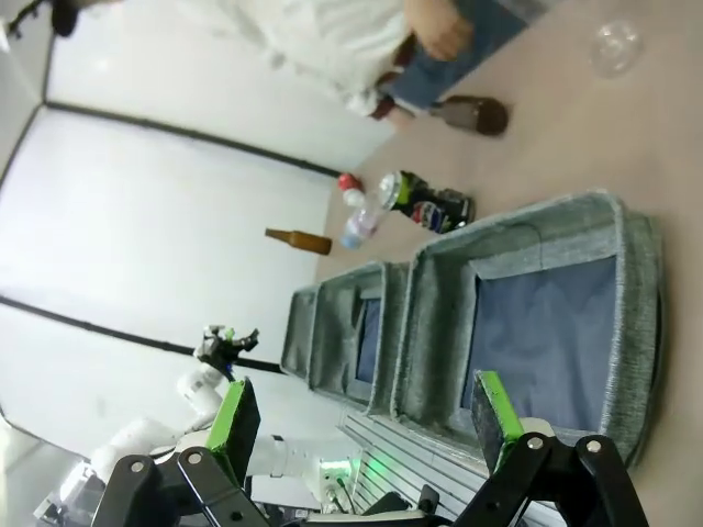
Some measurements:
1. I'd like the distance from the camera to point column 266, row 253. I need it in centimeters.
167.6 centimeters
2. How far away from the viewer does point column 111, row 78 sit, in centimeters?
132.2 centimeters
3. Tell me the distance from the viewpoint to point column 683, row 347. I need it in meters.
0.224 meters
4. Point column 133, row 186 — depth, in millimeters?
1519 millimeters
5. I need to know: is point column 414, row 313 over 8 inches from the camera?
yes
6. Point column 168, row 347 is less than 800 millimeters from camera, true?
no
